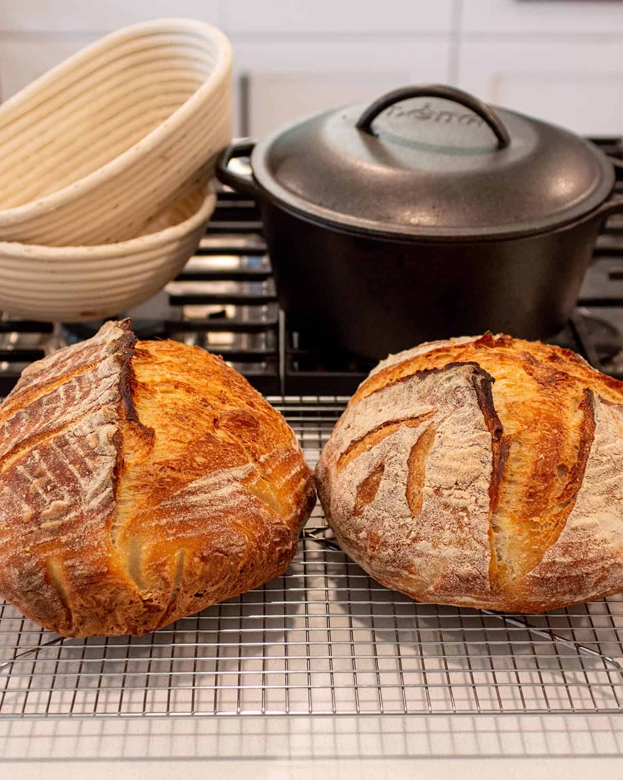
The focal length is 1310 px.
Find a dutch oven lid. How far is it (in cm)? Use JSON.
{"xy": [433, 169], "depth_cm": 94.0}
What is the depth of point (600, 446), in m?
0.80
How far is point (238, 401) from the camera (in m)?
0.85
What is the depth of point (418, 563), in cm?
78.7
